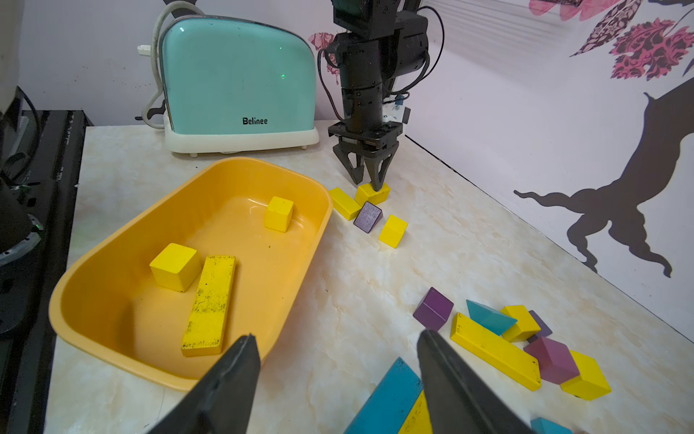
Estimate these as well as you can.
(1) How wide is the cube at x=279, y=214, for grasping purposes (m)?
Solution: around 0.034 meters
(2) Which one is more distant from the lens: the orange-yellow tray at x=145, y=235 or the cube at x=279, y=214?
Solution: the cube
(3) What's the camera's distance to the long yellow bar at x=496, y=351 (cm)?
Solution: around 26.5 centimeters
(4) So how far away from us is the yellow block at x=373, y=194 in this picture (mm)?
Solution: around 406 millimeters
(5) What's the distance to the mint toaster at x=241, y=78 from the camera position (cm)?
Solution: around 38.7 centimeters
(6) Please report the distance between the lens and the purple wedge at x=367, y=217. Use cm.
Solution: around 37.9 centimeters
